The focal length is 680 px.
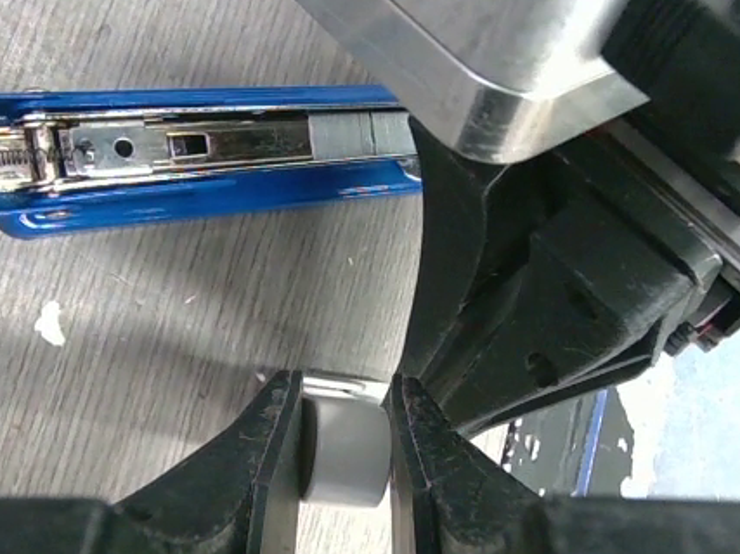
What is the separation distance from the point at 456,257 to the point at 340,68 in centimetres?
10.1

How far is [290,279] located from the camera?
209 mm

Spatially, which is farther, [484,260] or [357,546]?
[357,546]

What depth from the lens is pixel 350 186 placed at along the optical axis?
0.696 feet

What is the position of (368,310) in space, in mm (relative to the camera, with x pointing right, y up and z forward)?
(-1, -12, 231)

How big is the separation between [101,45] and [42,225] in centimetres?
4.9

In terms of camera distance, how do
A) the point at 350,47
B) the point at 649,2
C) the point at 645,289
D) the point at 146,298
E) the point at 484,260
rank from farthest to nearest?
the point at 146,298
the point at 484,260
the point at 645,289
the point at 350,47
the point at 649,2

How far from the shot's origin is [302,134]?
6.92 inches

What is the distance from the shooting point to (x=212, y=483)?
83mm

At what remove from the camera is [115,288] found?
0.564 feet

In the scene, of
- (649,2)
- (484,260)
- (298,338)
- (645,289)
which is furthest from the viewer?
(298,338)

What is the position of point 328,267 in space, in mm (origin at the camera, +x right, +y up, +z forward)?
(-13, 3, 219)

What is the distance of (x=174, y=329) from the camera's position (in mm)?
183

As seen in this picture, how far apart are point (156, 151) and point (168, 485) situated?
91mm

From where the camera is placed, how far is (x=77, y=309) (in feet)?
0.54

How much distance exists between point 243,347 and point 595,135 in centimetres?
12.1

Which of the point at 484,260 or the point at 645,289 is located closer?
the point at 645,289

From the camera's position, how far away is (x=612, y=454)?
13.31 inches

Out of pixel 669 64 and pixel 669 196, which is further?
pixel 669 196

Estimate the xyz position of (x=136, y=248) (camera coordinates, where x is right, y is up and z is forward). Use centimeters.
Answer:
(-6.1, 0.7, 17.5)

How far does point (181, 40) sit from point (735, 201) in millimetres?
142

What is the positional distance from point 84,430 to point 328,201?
0.10 m

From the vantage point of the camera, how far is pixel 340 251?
0.728 feet
